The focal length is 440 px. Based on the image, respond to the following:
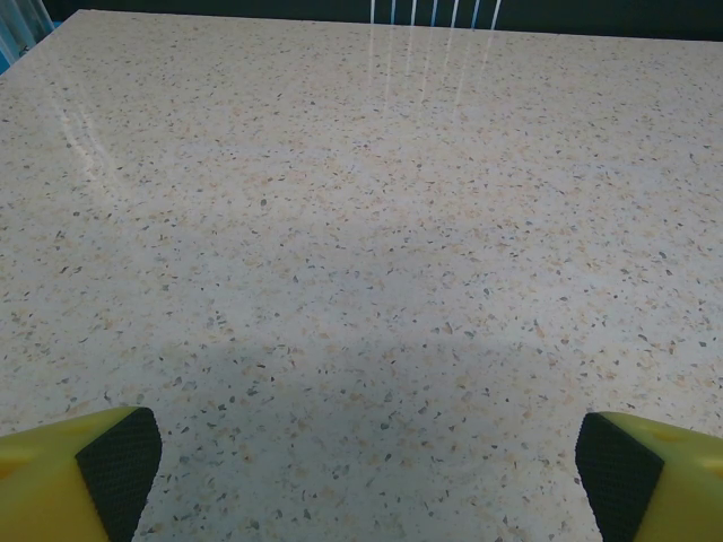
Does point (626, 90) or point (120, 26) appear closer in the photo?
point (626, 90)

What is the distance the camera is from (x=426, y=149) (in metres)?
0.28

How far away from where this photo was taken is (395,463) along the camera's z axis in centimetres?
15.9

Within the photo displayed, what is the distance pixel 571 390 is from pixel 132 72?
0.37m

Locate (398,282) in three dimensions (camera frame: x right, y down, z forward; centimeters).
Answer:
(1.8, 0.6, 21.2)

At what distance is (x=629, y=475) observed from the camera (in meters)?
0.07

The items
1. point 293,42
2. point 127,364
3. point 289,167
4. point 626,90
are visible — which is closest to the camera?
point 127,364

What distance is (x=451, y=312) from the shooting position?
0.20 meters

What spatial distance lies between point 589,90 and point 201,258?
0.31 m

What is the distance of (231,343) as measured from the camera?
7.43 inches

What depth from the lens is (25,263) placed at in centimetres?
21.5

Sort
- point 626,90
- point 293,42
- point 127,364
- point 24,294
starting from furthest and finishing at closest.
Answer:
1. point 293,42
2. point 626,90
3. point 24,294
4. point 127,364

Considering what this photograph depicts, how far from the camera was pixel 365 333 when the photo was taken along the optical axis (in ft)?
0.64

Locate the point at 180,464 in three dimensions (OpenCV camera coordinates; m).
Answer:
(-0.065, 0.070, 0.157)

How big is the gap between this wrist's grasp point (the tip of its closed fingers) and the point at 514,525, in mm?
90

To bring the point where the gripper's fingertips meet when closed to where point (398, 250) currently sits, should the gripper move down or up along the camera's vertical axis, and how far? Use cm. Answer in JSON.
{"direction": "up", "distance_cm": 4.5}

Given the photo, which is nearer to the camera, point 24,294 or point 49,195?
point 24,294

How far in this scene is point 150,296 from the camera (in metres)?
0.20

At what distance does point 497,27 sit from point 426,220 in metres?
0.28

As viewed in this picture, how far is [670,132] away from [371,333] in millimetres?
266

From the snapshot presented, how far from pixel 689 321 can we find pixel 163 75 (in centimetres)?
38.0

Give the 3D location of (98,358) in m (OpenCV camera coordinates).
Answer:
(-0.110, 0.037, 0.183)

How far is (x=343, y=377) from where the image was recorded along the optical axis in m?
0.18

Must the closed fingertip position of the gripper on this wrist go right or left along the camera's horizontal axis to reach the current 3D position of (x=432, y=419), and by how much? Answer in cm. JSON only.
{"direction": "right", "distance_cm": 2.6}

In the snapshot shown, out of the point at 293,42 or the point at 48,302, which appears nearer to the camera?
the point at 48,302

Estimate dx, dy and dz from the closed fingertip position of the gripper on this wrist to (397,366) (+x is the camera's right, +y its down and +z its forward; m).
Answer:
(0.014, 0.006, 0.091)

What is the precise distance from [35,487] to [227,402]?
11.4cm
